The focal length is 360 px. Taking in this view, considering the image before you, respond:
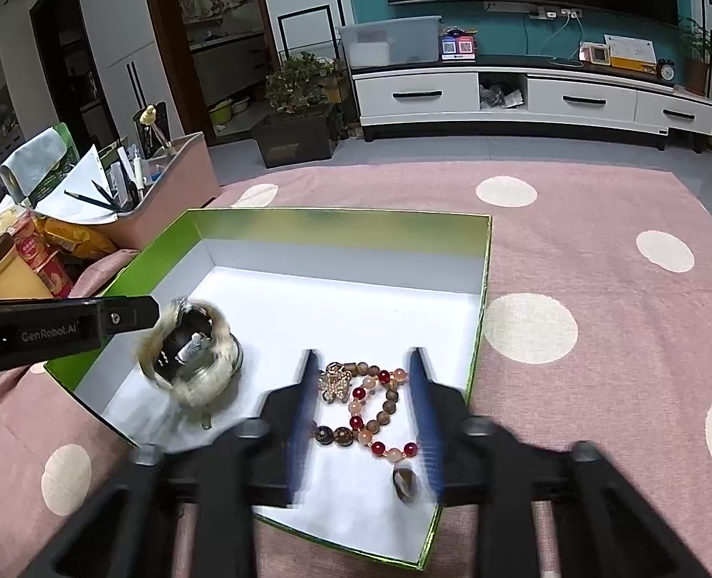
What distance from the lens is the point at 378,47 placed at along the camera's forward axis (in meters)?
1.425

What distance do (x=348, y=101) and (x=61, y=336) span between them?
1968 millimetres

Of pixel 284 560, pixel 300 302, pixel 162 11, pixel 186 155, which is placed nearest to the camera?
pixel 284 560

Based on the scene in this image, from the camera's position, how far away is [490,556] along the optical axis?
40mm

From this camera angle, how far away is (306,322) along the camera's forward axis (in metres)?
0.282

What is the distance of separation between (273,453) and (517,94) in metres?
1.879

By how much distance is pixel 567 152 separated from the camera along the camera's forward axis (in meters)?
1.383

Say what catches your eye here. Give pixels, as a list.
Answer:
- bead bracelets [372,415]

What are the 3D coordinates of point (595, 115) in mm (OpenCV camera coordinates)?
(1173, -836, 1323)

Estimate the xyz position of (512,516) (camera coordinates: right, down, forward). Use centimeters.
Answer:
(2.6, 3.9, 4.7)

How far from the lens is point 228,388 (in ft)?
0.809

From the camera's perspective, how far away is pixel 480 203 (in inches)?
14.42

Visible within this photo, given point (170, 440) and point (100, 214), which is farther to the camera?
point (100, 214)

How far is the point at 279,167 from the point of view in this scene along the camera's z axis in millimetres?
1738

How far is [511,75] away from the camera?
1422mm

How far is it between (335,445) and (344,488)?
29 mm

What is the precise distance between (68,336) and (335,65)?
6.392ft

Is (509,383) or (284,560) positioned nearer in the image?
(284,560)
